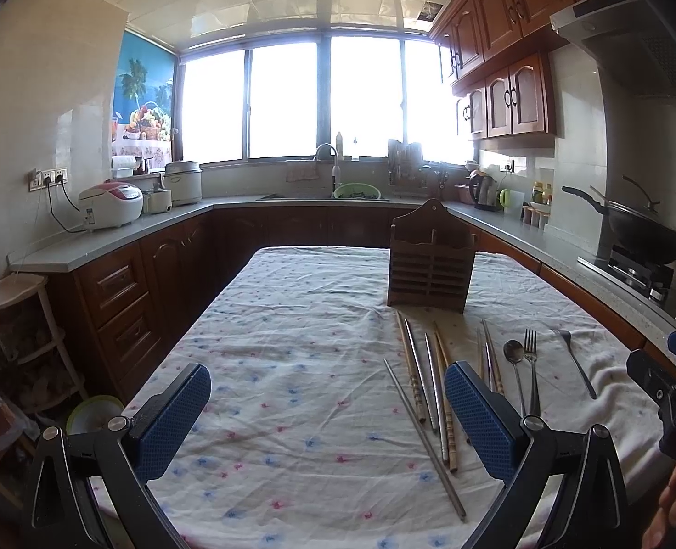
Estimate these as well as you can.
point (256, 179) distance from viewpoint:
208 centimeters.
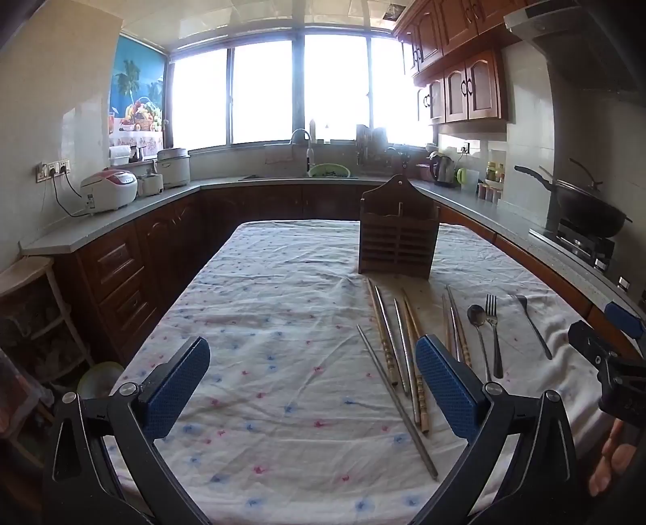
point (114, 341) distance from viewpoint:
76 centimeters.
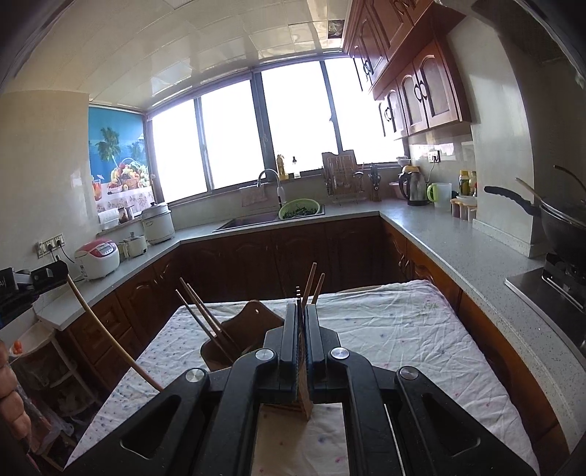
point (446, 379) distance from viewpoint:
27 centimeters.
